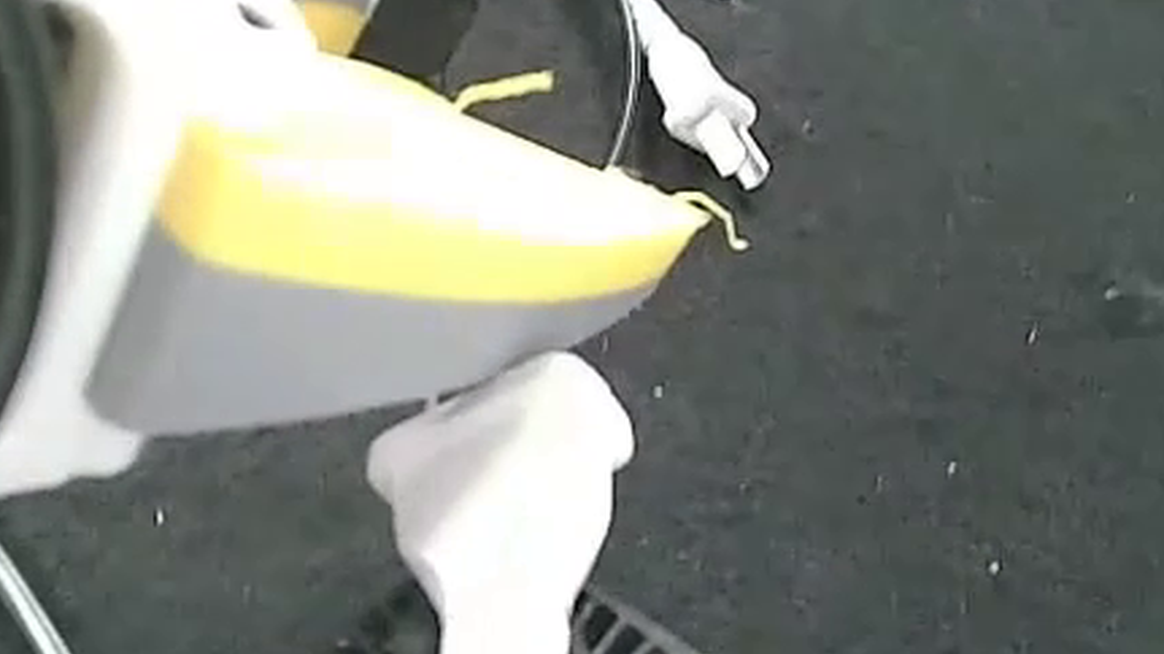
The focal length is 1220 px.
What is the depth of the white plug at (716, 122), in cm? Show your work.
Real span: about 4.1 cm
Edges: (641, 42), (765, 174)
Span in pixels = sqrt((765 - 641)^2 + (174 - 42)^2) = 181 px
Depth = focal length * real span / span in pixels = 1220 * 4.1 / 181 = 27.6 cm
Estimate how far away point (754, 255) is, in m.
0.27
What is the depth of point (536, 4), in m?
0.29
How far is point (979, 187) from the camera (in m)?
0.29
